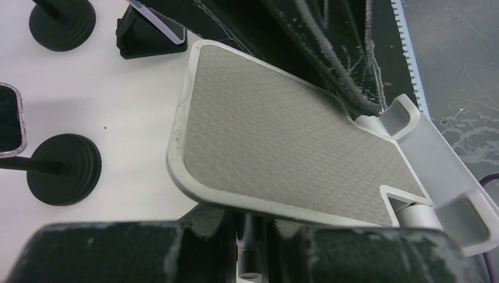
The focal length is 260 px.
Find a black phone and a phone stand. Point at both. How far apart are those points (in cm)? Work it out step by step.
Black phone: at (13, 132), depth ≈ 24.5 cm
Phone stand: at (63, 166), depth ≈ 38.2 cm
Difference across the image ≈ 7.2 cm
Depth difference = 38.2 - 24.5 = 13.7 cm
Distance = √(difference across the image² + depth difference²) = √(7.2² + 13.7²) = 15.5 cm
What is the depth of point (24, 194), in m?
0.395
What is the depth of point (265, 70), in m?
0.093
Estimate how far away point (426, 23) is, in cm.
39.4
